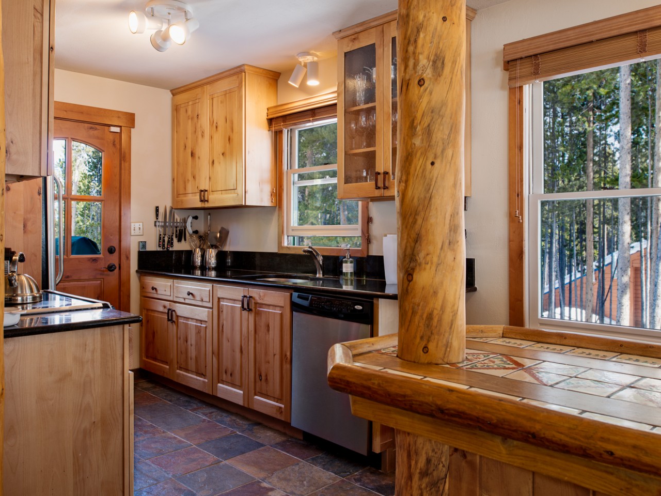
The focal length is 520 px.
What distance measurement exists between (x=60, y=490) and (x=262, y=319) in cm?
156

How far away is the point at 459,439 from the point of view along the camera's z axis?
3.39 feet

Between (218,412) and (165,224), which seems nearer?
(218,412)

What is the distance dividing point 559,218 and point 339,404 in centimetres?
149

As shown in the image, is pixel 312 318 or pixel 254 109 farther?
pixel 254 109

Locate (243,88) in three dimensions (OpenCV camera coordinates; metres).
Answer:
(-0.66, -1.21, 3.94)

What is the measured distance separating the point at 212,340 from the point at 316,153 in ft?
5.11

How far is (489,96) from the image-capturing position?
2788 mm

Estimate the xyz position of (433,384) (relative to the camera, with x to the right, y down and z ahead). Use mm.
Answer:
(203, 271, 1024)

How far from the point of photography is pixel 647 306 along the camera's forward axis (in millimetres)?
2291

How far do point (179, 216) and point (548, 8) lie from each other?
11.2ft

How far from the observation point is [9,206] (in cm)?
324

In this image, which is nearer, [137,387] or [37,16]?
[37,16]

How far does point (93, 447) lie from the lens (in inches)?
76.2

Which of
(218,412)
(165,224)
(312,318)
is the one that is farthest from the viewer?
(165,224)

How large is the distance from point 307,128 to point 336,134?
415mm

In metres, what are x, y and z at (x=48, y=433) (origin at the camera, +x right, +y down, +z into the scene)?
(-0.99, 0.65, 1.83)

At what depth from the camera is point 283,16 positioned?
303 centimetres

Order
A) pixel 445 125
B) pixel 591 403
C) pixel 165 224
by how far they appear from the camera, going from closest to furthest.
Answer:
pixel 591 403
pixel 445 125
pixel 165 224

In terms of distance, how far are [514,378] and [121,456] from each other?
1.60 m

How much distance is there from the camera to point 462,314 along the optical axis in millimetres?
1298

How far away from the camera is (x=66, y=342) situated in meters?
1.88

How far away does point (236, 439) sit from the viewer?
3.07m
